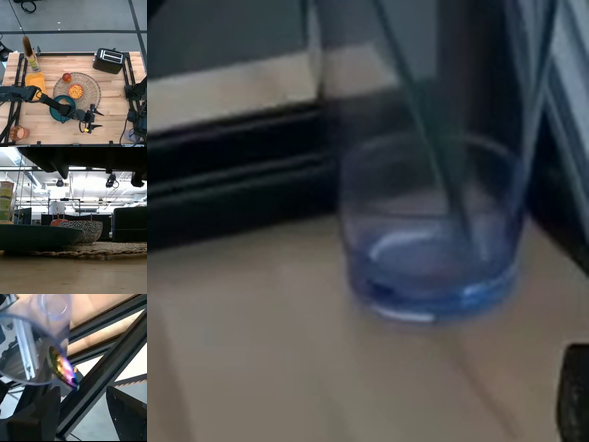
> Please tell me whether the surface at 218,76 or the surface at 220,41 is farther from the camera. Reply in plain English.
Between the surface at 218,76 and the surface at 220,41, the object deeper in the scene is the surface at 220,41.
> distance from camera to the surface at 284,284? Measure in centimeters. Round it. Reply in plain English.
Relative to the camera, the surface at 284,284 sits at a depth of 36 centimetres.
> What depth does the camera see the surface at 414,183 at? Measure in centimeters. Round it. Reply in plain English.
Seen from the camera, the surface at 414,183 lies at a depth of 32 centimetres.
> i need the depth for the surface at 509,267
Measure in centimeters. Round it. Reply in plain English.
The surface at 509,267 has a depth from the camera of 34 centimetres.
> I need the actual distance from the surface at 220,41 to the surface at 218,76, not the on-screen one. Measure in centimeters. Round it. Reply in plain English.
The 3D distance between the surface at 220,41 and the surface at 218,76 comes to 234 centimetres.
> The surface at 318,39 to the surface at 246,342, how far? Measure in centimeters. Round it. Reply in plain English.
The surface at 318,39 and the surface at 246,342 are 11 centimetres apart.
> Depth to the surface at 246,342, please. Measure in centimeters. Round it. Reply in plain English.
In camera coordinates, the surface at 246,342 has a depth of 32 centimetres.
